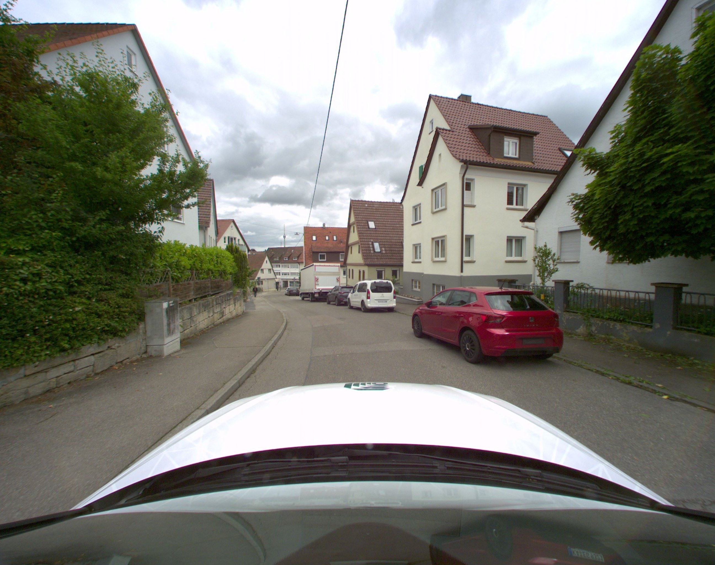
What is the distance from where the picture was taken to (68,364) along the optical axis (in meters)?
3.64

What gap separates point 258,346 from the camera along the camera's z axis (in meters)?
6.54

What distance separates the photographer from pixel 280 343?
286 inches

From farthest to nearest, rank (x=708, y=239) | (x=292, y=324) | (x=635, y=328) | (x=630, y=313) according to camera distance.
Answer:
1. (x=292, y=324)
2. (x=630, y=313)
3. (x=635, y=328)
4. (x=708, y=239)

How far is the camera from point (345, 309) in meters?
16.6

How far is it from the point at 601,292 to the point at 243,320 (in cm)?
1275

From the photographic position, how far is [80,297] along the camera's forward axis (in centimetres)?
383

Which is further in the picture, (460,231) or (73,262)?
(460,231)

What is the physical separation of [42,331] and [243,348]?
3289mm

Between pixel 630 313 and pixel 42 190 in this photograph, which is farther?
pixel 630 313

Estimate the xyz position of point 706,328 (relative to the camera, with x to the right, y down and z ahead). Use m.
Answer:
(6.05, 0.83, 4.72)

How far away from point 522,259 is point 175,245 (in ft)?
53.0

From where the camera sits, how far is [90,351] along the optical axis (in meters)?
3.95

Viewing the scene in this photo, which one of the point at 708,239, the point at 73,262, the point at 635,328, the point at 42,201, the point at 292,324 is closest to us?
the point at 42,201

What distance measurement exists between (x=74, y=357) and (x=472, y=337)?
6.17 meters

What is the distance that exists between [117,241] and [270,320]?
24.0 feet

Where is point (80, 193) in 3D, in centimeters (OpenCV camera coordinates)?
(-404, -124, 382)

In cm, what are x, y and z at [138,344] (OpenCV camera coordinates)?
(-411, 115, 492)

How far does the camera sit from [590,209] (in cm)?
546

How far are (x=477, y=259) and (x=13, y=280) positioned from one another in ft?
46.6

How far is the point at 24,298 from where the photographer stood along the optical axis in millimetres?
3112

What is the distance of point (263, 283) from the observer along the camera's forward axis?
71.2 metres

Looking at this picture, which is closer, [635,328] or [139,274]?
[139,274]
